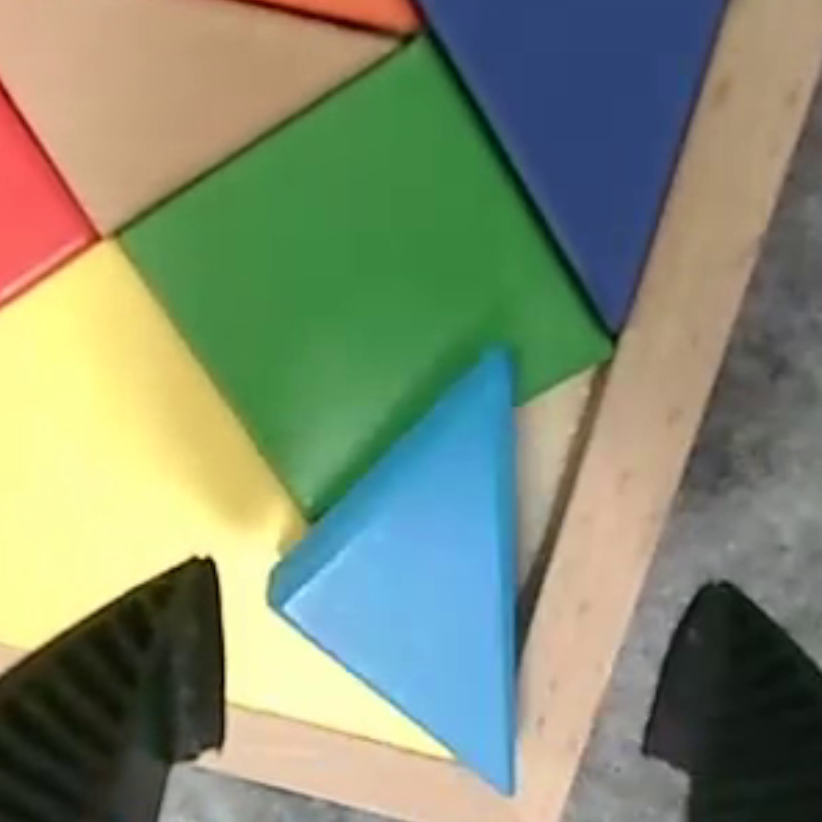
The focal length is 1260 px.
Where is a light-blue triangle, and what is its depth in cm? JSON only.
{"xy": [424, 577], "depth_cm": 14.0}
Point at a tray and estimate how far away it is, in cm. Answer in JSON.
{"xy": [687, 377], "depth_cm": 13.2}
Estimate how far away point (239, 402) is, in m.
0.143
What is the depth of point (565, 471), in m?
0.139
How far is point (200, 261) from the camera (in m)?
0.139
